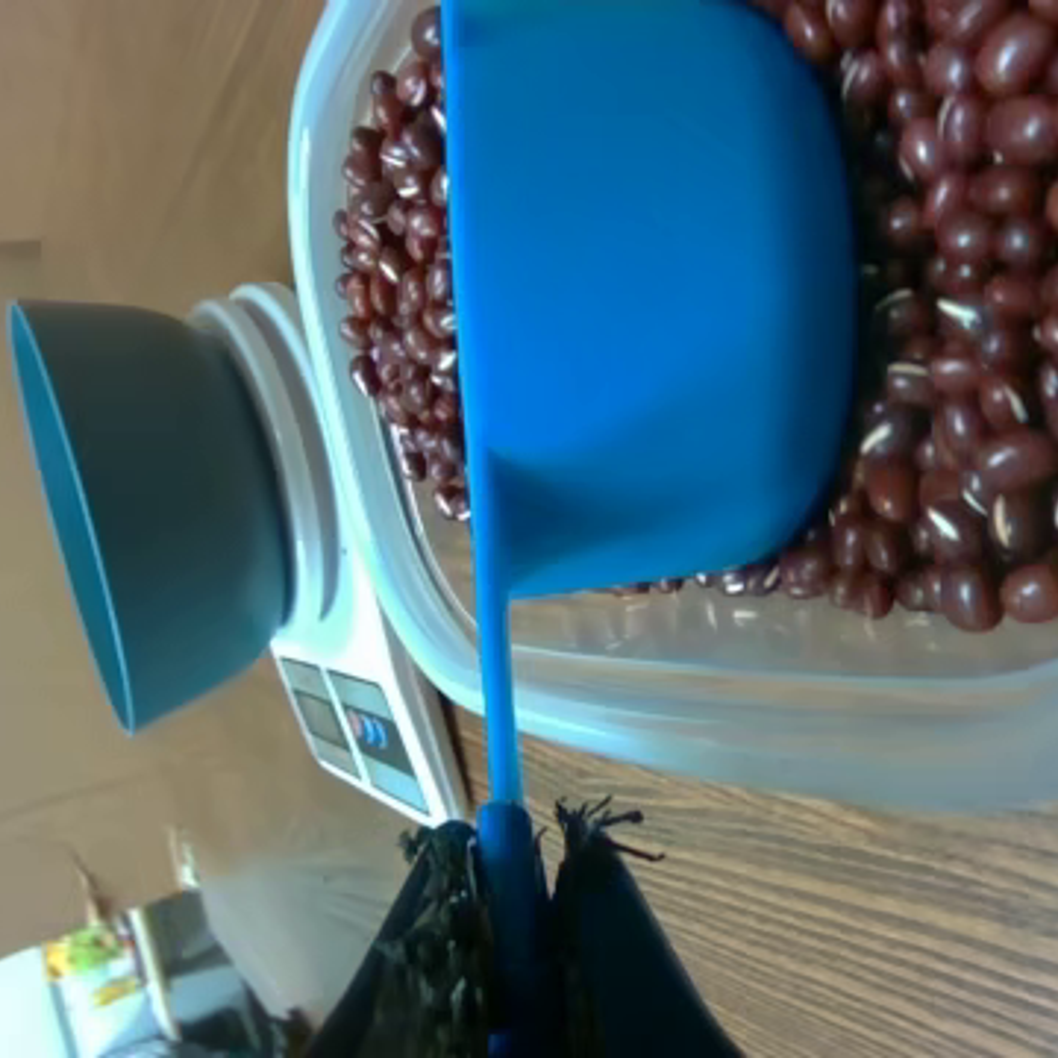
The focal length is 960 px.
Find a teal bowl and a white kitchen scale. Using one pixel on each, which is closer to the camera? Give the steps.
Teal bowl: pixel (157, 468), depth ≈ 30.1 cm
White kitchen scale: pixel (365, 703), depth ≈ 37.4 cm
Compare the depths: 30.1 < 37.4
Closer: teal bowl
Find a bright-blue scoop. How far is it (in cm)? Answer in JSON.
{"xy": [648, 166], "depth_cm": 10.7}
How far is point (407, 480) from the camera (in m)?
0.179
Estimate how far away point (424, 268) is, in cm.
15.7
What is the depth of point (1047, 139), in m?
0.092
